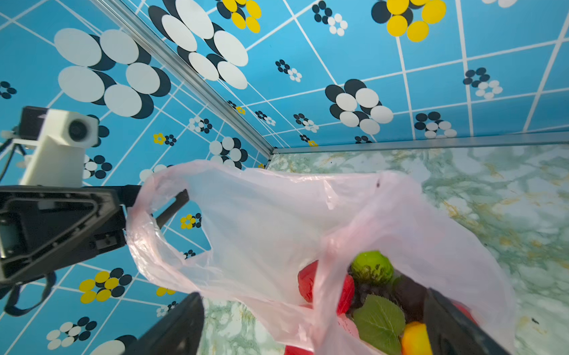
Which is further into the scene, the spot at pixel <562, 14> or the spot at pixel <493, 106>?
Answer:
When the spot at pixel <562, 14> and the spot at pixel <493, 106> are compared by camera distance, the farther is the spot at pixel <493, 106>.
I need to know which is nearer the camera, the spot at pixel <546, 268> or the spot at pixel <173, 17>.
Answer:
The nearer to the camera, of the spot at pixel <546, 268> and the spot at pixel <173, 17>, is the spot at pixel <546, 268>.
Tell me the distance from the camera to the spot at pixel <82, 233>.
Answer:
From where the picture was taken, the spot at pixel <82, 233> is about 8.9 inches away.
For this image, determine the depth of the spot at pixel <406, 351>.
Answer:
The spot at pixel <406, 351> lies at roughly 11.0 inches from the camera.
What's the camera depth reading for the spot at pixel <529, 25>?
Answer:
In camera coordinates, the spot at pixel <529, 25> has a depth of 10.3 inches.
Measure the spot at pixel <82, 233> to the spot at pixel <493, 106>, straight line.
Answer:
The segment joining the spot at pixel <82, 233> and the spot at pixel <493, 106> has a length of 23.9 inches.
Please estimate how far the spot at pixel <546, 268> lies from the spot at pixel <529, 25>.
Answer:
distance from the spot at pixel <546, 268> to the spot at pixel <529, 25> is roughly 12.4 inches
